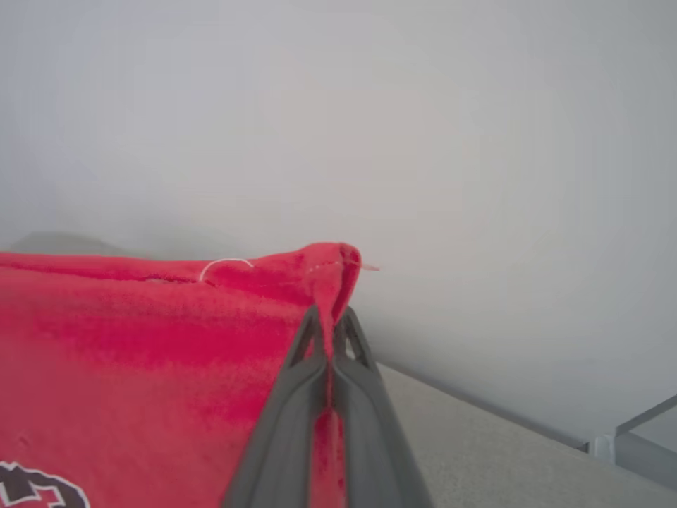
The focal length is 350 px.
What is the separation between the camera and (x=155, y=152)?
0.434 metres

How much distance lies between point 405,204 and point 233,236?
0.821 ft

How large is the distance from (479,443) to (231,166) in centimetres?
40.0

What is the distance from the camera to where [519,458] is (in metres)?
0.331

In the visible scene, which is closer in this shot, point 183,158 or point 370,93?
point 370,93

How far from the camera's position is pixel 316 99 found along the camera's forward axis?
333 millimetres

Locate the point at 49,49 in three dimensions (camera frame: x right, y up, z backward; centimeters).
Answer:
(-33.8, 24.0, -37.6)

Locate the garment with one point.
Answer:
(87,352)

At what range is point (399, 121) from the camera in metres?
0.325

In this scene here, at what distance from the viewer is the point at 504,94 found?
28.7 centimetres

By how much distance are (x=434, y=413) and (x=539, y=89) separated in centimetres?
31.1

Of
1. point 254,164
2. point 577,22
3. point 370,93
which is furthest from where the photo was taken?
point 254,164

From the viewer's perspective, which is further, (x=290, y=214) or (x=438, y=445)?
(x=290, y=214)

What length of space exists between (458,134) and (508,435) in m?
0.297

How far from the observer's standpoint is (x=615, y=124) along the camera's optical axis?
27.7cm

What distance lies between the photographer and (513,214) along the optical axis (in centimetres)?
35.1

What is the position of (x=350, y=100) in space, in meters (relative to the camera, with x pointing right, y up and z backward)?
(0.011, 0.144, -0.325)

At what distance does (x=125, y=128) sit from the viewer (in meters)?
0.422
